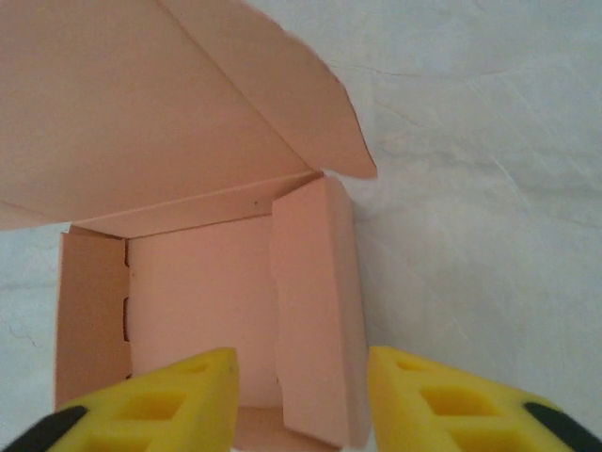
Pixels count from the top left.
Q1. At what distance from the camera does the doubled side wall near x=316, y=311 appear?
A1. 14.5cm

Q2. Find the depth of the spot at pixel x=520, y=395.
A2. 6.5cm

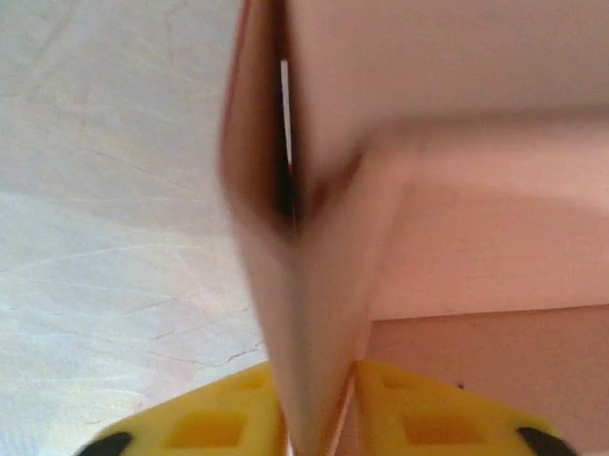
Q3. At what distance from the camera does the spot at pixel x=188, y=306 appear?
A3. 15.7cm

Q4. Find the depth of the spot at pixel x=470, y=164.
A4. 9.3cm

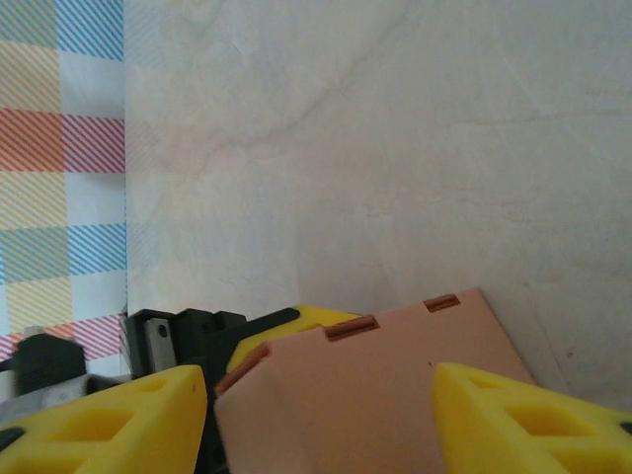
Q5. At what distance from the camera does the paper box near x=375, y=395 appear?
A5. 10.5cm

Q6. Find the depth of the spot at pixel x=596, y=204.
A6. 12.4cm

